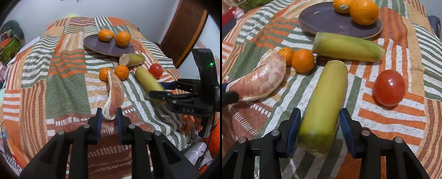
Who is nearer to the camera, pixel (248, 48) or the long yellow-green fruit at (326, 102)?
The long yellow-green fruit at (326, 102)
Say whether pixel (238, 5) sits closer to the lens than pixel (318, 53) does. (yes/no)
No
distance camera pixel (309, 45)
~20.0 cm
